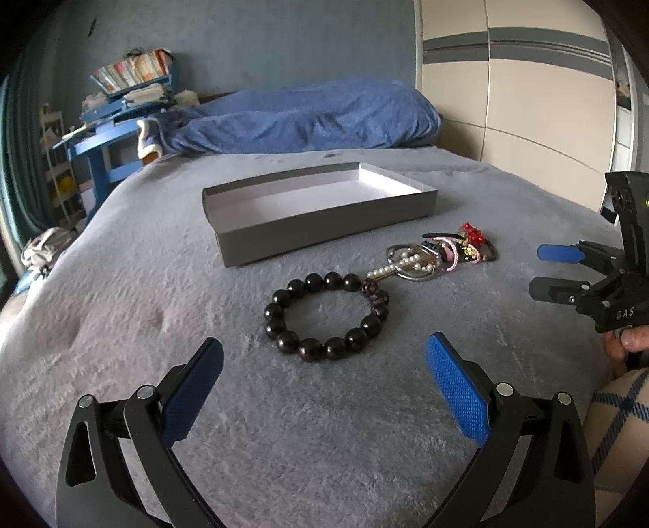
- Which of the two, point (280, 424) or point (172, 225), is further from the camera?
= point (172, 225)
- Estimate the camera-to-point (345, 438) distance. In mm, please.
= 100
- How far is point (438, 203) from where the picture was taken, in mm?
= 377
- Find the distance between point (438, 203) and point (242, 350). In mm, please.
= 370
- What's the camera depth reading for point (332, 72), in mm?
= 1438
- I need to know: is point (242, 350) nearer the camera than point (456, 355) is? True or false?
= False
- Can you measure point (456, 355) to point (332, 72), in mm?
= 2005
